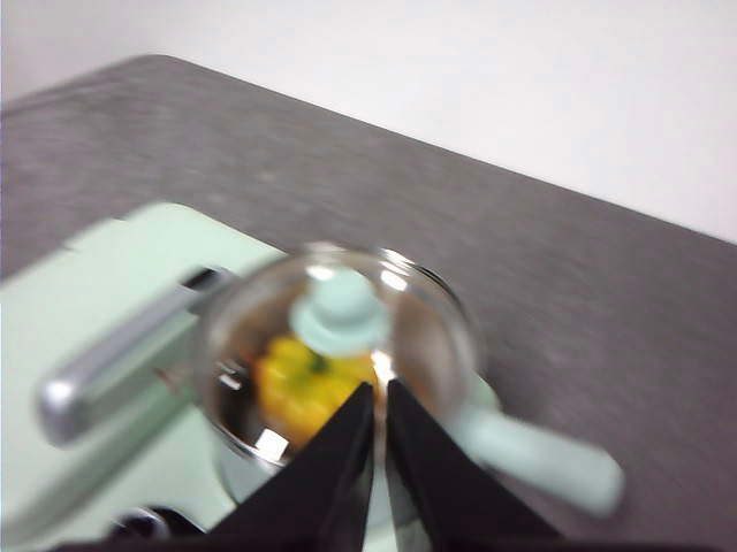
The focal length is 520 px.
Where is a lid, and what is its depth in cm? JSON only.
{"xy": [331, 316], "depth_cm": 25.5}
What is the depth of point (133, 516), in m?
0.28
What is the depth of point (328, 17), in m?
0.74
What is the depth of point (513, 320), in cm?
50.4
